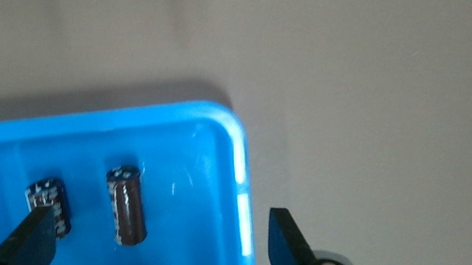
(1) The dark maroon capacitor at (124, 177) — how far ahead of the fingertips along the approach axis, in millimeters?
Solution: Close to 133 mm.
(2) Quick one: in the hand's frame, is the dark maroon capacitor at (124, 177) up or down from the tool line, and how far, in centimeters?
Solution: It's 2.1 cm down in the gripper's frame.
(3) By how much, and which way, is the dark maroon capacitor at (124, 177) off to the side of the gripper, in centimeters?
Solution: About 4.0 cm left, I think.
